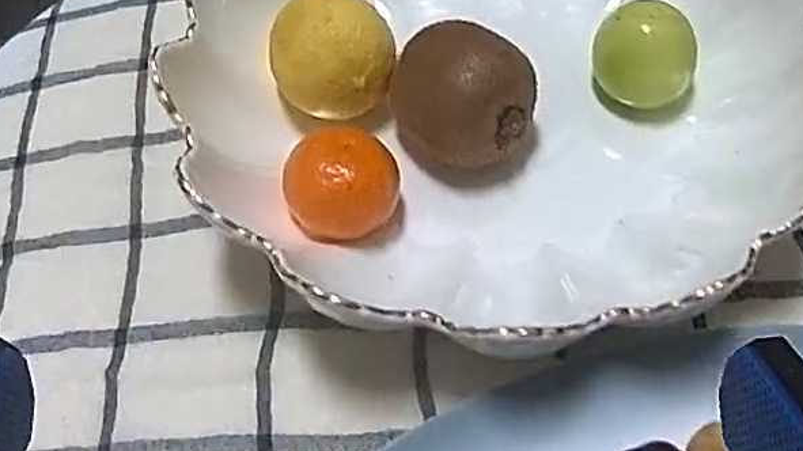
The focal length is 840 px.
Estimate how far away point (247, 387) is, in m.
0.304
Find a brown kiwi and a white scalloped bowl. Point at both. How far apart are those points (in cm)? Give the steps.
Brown kiwi: at (465, 87), depth ≈ 33.1 cm
White scalloped bowl: at (624, 216), depth ≈ 33.7 cm
Offset in the image plane ≈ 8.7 cm
Depth offset = 33.7 - 33.1 = 0.6 cm
Distance = √(offset in the image plane² + depth offset²) = √(8.7² + 0.6²) = 8.7 cm
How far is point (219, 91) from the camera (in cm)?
35.5
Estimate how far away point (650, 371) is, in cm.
27.7
